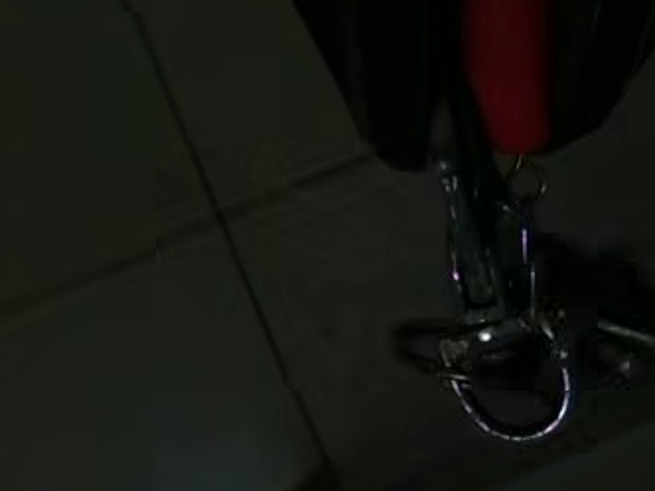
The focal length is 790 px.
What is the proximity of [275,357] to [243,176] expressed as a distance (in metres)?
0.17

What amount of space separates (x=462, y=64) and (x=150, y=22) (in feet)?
2.14

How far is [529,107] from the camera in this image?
3.21 inches

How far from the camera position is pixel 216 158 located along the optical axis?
706 millimetres

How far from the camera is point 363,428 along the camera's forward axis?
75.9 centimetres

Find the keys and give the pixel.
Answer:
(504, 351)

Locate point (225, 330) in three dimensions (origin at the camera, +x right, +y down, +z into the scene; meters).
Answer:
(-0.092, 0.078, 0.736)

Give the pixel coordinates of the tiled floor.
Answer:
[73,351]

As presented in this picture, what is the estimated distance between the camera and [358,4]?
74 millimetres

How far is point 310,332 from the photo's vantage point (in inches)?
29.10

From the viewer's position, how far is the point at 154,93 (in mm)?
697

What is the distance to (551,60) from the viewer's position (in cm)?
7.8

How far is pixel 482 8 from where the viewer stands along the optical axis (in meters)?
0.07

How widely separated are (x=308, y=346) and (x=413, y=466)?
0.518 ft

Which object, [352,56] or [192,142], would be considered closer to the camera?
[352,56]

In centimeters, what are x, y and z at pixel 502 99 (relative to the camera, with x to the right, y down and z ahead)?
(1.8, -1.5, 8.1)

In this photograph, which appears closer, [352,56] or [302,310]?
[352,56]

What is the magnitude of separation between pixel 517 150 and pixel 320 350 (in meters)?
0.67
